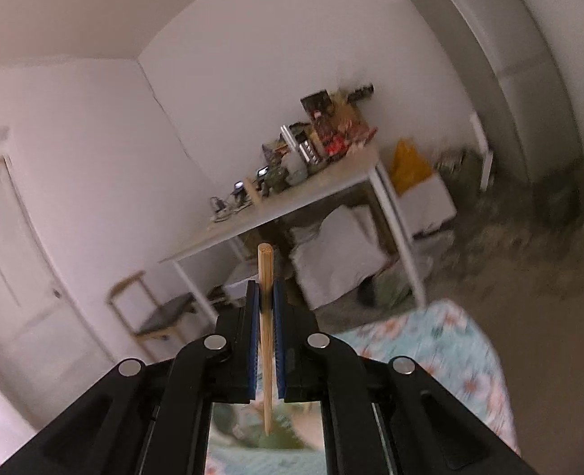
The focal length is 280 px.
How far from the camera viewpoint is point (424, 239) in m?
1.41

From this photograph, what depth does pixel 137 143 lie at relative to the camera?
6.784ft

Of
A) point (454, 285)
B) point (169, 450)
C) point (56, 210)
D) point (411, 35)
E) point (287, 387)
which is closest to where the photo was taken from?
point (169, 450)

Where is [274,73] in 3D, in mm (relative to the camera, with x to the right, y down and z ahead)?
(-118, -1345, 1983)

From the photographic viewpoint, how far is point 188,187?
2.46m

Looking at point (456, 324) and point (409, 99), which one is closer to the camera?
point (456, 324)

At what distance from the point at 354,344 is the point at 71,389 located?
1855mm

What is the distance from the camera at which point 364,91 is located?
172.5cm

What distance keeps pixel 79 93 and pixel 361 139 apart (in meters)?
2.30

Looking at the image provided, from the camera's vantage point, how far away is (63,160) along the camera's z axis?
1432 mm

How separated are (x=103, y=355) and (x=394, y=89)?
2.86 meters

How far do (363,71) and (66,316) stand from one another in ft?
9.07

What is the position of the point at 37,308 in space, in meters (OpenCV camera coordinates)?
(-1.595, 0.493, 1.154)

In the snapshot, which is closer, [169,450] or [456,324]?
[169,450]

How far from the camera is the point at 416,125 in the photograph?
1.82 m

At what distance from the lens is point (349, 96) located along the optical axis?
1.71 metres

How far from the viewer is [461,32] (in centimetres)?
111.4

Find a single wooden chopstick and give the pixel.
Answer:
[265, 279]
